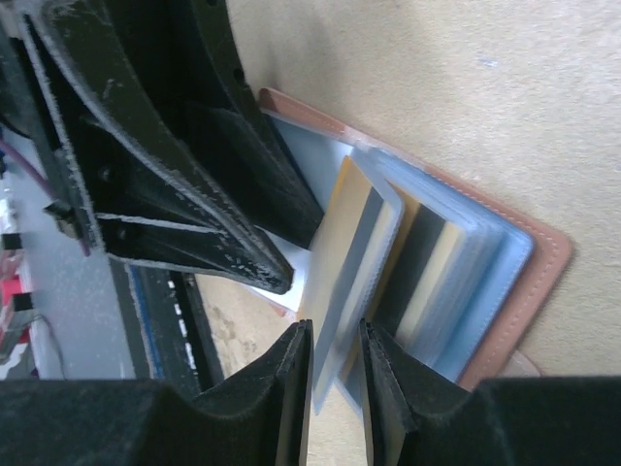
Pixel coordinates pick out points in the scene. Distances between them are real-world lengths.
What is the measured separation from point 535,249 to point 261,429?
0.104 m

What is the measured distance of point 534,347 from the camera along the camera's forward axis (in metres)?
0.133

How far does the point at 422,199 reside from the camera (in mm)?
135

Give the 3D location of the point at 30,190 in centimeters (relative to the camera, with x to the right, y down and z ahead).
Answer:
(-43.0, -6.5, 67.7)

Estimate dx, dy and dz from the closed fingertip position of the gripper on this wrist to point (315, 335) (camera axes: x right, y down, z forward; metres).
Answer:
(-0.006, 0.003, 0.021)

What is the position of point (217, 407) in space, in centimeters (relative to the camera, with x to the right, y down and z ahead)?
(-1.5, 2.9, 7.1)

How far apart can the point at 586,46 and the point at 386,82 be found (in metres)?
0.073

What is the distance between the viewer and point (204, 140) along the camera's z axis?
0.196 meters

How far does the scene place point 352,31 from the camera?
7.15 inches

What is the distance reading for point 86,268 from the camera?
482 mm

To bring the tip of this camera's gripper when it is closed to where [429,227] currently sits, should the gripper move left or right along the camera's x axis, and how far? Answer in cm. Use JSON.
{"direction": "right", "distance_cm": 2.9}

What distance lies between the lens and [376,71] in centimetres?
17.3

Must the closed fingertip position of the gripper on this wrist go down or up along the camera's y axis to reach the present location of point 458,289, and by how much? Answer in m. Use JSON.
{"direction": "up", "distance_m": 0.020}

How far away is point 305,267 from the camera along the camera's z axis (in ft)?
0.670

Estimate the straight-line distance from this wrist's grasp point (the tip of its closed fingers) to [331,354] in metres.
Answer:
0.013

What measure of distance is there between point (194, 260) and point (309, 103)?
0.302 ft

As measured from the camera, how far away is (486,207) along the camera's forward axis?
0.461 feet

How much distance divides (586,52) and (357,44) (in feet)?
0.303

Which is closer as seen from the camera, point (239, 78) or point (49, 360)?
point (239, 78)

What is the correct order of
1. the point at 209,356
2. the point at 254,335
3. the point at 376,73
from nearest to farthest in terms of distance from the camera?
the point at 376,73
the point at 254,335
the point at 209,356

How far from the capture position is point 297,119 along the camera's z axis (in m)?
0.210

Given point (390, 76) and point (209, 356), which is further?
point (209, 356)

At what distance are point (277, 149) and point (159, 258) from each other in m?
0.069

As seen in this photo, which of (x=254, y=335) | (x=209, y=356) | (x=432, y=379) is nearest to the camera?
(x=432, y=379)

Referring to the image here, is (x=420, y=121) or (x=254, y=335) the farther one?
(x=254, y=335)

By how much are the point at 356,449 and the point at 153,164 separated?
15.6cm

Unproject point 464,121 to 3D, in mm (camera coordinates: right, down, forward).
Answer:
(55, -39, 146)
